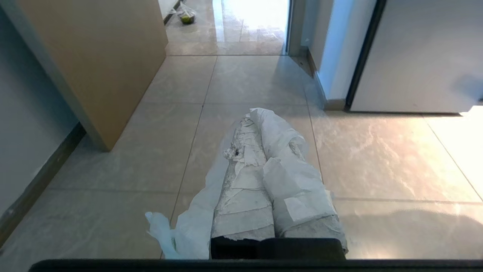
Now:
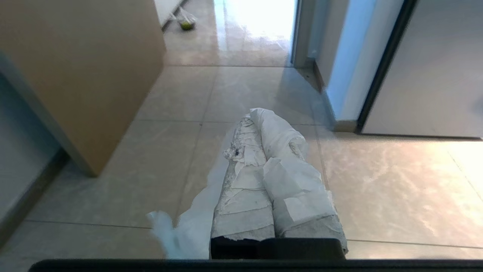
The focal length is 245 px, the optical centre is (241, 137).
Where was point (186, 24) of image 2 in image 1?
[185, 18]
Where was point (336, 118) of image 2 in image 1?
[327, 98]
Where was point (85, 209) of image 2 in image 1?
[100, 178]
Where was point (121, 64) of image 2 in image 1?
[129, 50]
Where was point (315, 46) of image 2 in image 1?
[308, 34]
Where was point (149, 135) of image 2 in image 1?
[155, 116]
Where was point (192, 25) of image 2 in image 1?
[192, 18]
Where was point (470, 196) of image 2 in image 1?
[445, 161]
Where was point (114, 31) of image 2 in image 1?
[122, 20]
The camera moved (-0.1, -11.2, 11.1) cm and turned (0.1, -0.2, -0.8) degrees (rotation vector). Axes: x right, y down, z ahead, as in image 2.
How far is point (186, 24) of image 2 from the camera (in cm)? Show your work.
Match in image 1: (185, 18)
Lens distortion: small
Corrected for the turn = (185, 18) rotated by (-0.1, 0.2, 0.8) degrees = (188, 18)
Disparity in y = 18 − 24 = -6 px, too small to triangulate
Depth by eye ≈ 220.4 cm
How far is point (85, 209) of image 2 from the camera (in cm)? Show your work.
Match in image 1: (100, 178)
Lens distortion: small
Corrected for the turn = (100, 178) rotated by (-0.1, 0.2, 0.8) degrees = (101, 176)
Disparity in y = 176 − 209 = -33 px
Pixels from centre = 176 − 137 = 39 px
Depth = (focal length × move down − pixels from centre × move ahead) ÷ disparity = (245 × (-11.2) − 39 × 11.1) ÷ (-33) = (-2744 − 432.9) ÷ (-33) = -3176.9 ÷ (-33) = 96.3 cm
